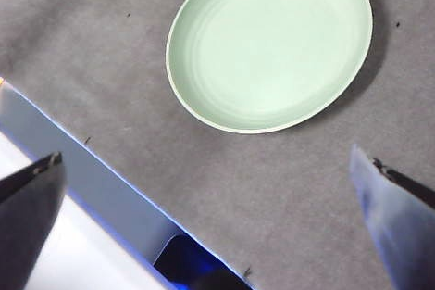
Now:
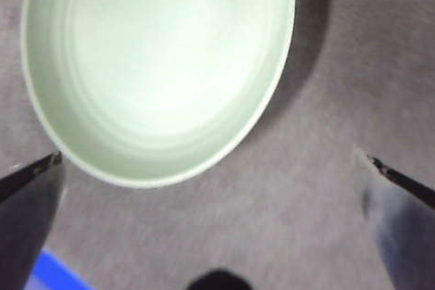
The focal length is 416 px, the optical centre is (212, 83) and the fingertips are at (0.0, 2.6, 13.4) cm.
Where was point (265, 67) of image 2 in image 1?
[342, 74]
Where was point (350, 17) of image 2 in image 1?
[398, 54]
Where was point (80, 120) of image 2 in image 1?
[196, 96]
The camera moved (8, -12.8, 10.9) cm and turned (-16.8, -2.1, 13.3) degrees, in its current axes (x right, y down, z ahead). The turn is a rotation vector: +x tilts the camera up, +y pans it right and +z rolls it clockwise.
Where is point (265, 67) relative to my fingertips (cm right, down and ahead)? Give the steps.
In image 1: (342, 74)
Lens distortion: small
With the camera's turn undone = (342, 74) rotated by (16.8, 2.1, -13.3) degrees = (347, -87)
Disparity in y = -87 − 67 = -154 px
Pixels from centre = -87 − 83 = -170 px
Depth = (focal length × move down − pixels from centre × move ahead) / disparity = (416 × (-12.8) − (-170) × 10.9) / (-154) = (-5324.8 − (-1853)) / (-154) = -3471.8 / (-154) = 22.5 cm
Right of the camera = (x − centre x) × depth / focal length = (265 − 212) × 22.5 / 416 = 2.9 cm
Down from the camera = (y − centre y) × depth / focal length = (67 − 83) × 22.5 / 416 = -0.9 cm
Offset = (right, down, depth) − fingertips = (2.9, -0.9, 22.5) − (0.0, 2.6, 13.4) = (2.9, -3.5, 9.1) cm
Would closing now pinch that exact spot? no
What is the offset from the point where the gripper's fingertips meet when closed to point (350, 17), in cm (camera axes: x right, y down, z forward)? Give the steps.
In image 1: (398, 54)
Lens distortion: small
With the camera's turn undone = (398, 54) rotated by (16.8, 2.1, -13.3) degrees = (405, -126)
Disparity in y = -126 − 17 = -143 px
Pixels from centre = -126 − 83 = -209 px
Depth = (focal length × move down − pixels from centre × move ahead) / disparity = (416 × (-12.8) − (-209) × 10.9) / (-143) = (-5324.8 − (-2278.1)) / (-143) = -3046.7 / (-143) = 21.3 cm
Right of the camera = (x − centre x) × depth / focal length = (350 − 212) × 21.3 / 416 = 7.1 cm
Down from the camera = (y − centre y) × depth / focal length = (17 − 83) × 21.3 / 416 = -3.4 cm
Offset = (right, down, depth) − fingertips = (7.1, -3.4, 21.3) − (0.0, 2.6, 13.4) = (7.1, -6.0, 7.9) cm
Would closing now pinch that exact spot? no
